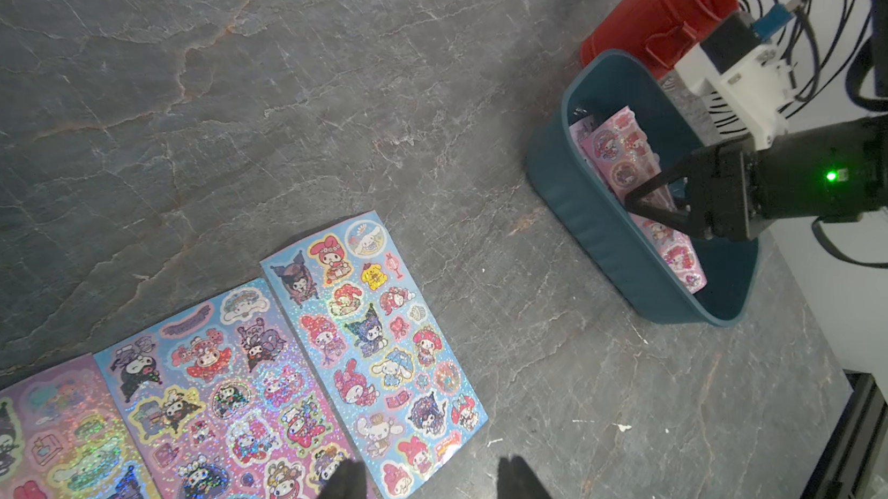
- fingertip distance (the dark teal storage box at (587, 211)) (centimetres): 27.2
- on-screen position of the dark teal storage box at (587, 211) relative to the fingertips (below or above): above
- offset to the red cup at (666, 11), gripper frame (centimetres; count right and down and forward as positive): (+22.7, -14.0, +34.9)
